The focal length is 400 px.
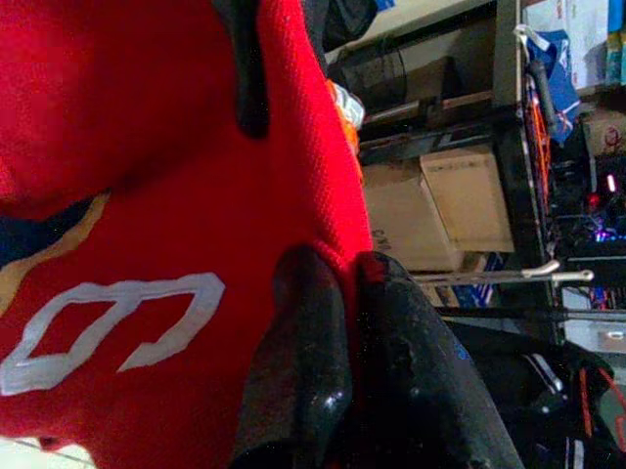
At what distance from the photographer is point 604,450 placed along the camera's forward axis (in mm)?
735

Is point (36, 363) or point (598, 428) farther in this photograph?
point (598, 428)

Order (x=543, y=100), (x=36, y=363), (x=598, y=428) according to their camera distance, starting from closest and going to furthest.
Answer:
(x=36, y=363) → (x=598, y=428) → (x=543, y=100)

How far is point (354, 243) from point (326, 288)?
0.02 metres

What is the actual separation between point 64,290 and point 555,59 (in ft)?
4.20

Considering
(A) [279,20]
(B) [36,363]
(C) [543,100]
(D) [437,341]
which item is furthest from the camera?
(C) [543,100]

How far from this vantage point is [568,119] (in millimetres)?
1145

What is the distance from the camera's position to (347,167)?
9.1cm

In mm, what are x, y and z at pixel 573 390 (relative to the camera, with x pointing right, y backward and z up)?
(516, -778, -316)

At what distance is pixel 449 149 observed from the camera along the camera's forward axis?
1058 millimetres

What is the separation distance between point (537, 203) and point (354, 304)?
1185mm

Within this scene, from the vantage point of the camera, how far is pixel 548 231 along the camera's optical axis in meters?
1.18

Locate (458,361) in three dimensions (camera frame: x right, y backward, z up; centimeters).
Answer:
(2.3, -6.2, -2.0)

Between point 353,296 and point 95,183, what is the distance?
177 millimetres

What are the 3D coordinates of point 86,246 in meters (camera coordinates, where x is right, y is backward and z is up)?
(-0.116, -0.201, -0.008)

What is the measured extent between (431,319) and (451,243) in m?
1.31

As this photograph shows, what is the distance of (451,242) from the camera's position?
130.5 centimetres

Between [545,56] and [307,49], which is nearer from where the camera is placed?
[307,49]

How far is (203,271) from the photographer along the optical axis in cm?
13.9

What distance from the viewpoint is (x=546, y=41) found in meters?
1.06

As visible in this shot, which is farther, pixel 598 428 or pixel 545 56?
pixel 545 56

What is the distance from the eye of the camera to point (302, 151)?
3.51 inches

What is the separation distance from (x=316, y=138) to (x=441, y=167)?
1101 mm
